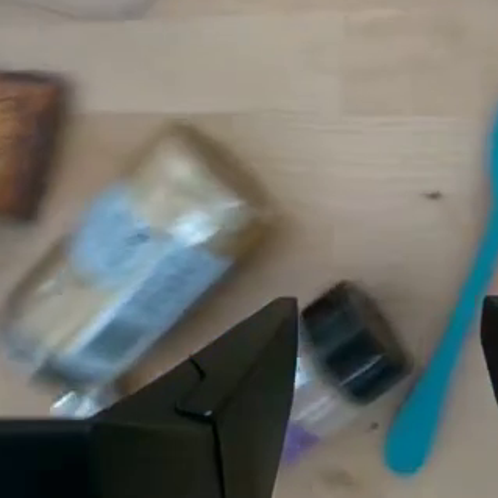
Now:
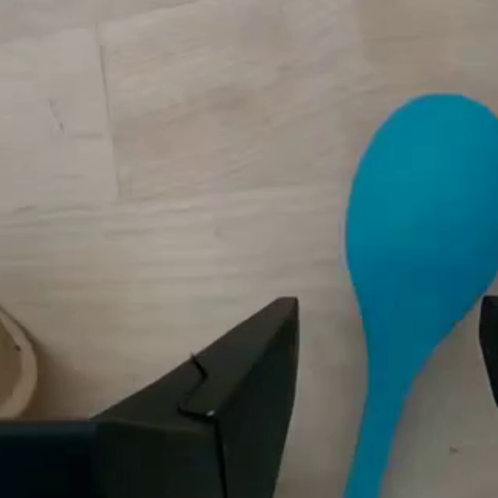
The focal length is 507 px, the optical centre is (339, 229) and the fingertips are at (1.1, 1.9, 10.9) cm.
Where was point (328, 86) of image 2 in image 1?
[481, 63]
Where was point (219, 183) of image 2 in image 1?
[403, 109]
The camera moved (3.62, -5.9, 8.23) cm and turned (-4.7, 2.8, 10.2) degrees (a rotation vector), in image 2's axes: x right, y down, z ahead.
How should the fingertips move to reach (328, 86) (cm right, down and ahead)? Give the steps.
Match in image 1: (481, 63)
Lens distortion: small
Corrected for the turn = (481, 63) rotated by (4.7, -2.8, -10.2) degrees = (423, -3)
Shift in x = 423 - 328 = 95 px
Pixels from centre = 423 - 339 = 84 px
Depth = (focal length * move right - pixels from centre * move ahead) / shift = (507 * 3.62 - 84 * 8.23) / 95 = (1835.34 - 691.32) / 95 = 1144.02 / 95 = 12.0 cm
Right of the camera = (x - centre x) * depth / focal length = (328 - 339) * 12.0 / 507 = -0.3 cm
Down from the camera = (y - centre y) * depth / focal length = (86 - 229) * 12.0 / 507 = -3.4 cm
Offset = (right, down, depth) - fingertips = (-0.3, -3.4, 12.0) - (1.1, 1.9, 10.9) = (-1.4, -5.3, 1.1) cm
Between the fingers? no
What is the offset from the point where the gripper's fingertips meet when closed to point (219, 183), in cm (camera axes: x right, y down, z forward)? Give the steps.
Match in image 1: (403, 109)
Lens distortion: small
Corrected for the turn = (403, 109) rotated by (4.7, -2.8, -10.2) degrees = (353, 57)
Shift in x = 353 - 219 = 134 px
Pixels from centre = 353 - 339 = 14 px
Depth = (focal length * move right - pixels from centre * move ahead) / shift = (507 * 3.62 - 14 * 8.23) / 134 = (1835.34 - 115.22) / 134 = 1720.12 / 134 = 12.8 cm
Right of the camera = (x - centre x) * depth / focal length = (219 - 339) * 12.8 / 507 = -3.0 cm
Down from the camera = (y - centre y) * depth / focal length = (183 - 229) * 12.8 / 507 = -1.2 cm
Offset = (right, down, depth) - fingertips = (-3.0, -1.2, 12.8) - (1.1, 1.9, 10.9) = (-4.1, -3.1, 1.9) cm
Between the fingers? no
